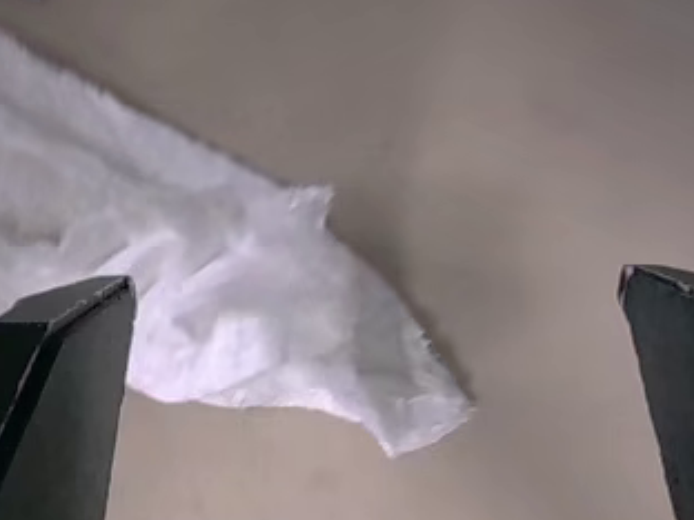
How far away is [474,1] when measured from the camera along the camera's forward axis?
157 mm

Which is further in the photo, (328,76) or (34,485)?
(328,76)

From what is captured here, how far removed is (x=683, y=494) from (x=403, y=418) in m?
0.068

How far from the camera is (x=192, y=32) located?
6.78 inches

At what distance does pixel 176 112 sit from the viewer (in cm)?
17.4

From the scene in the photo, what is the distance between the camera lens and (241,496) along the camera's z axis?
0.170m

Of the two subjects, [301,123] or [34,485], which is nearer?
[34,485]

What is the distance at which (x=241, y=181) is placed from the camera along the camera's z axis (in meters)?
0.170

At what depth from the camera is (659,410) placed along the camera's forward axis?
100mm

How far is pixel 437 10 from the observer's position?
0.158 metres

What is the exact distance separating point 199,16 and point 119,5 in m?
0.018

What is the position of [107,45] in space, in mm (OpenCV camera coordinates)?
(-50, -45, 177)

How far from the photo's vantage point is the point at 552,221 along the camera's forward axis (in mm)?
156

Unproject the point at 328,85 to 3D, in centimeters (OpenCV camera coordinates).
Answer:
(-0.4, -3.3, 16.6)

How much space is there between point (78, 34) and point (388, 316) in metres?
0.088

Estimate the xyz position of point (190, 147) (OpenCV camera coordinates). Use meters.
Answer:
(-0.032, -0.023, 0.173)

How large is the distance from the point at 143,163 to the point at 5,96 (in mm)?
38

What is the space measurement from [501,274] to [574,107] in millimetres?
32

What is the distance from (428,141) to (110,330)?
0.283 feet

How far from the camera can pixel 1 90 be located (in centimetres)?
18.4
